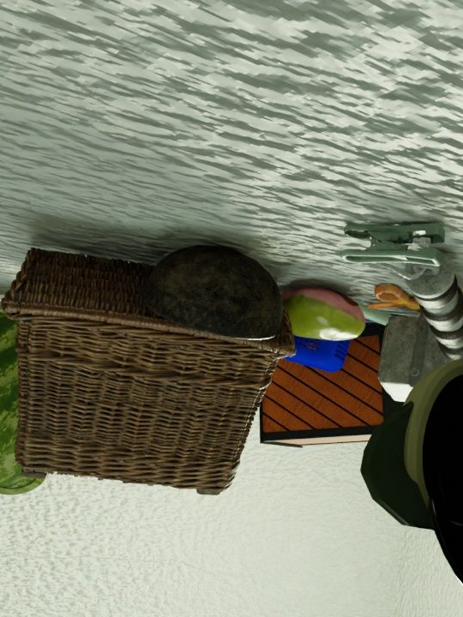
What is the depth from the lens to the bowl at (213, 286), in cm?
66.8
